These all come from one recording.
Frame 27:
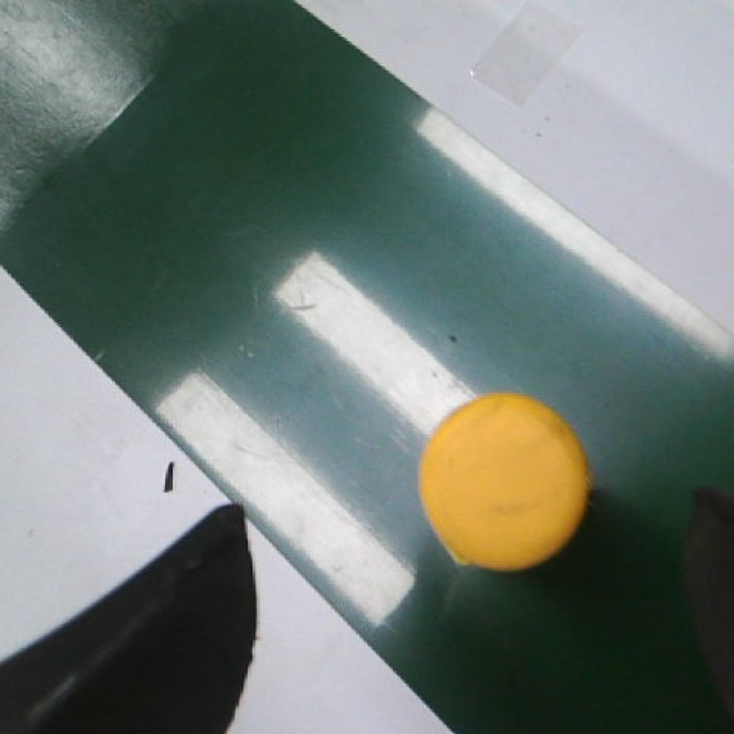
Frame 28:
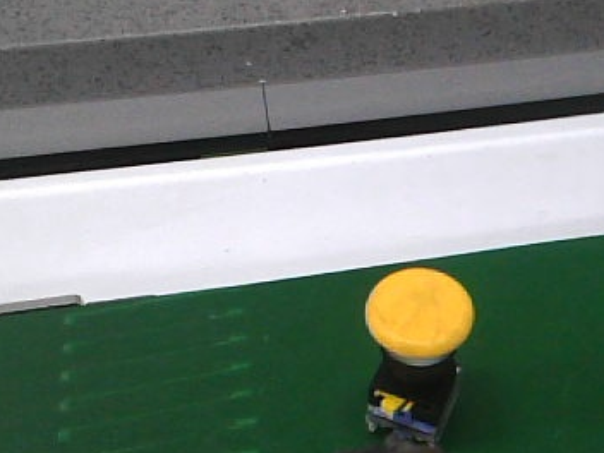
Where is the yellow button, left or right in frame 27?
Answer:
right
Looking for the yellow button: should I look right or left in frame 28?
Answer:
right
